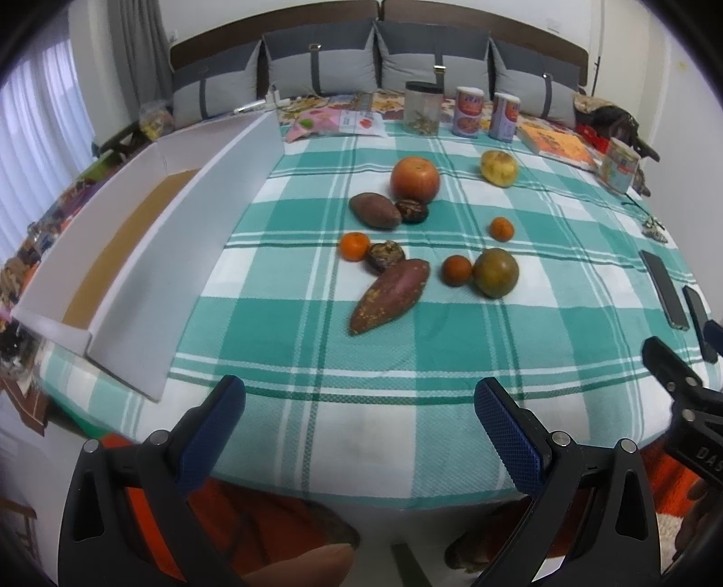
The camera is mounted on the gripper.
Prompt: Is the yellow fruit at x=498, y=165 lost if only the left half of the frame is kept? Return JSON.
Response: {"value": "yes"}

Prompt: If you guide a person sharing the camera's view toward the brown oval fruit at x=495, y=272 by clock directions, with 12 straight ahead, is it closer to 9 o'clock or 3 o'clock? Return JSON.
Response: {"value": "3 o'clock"}

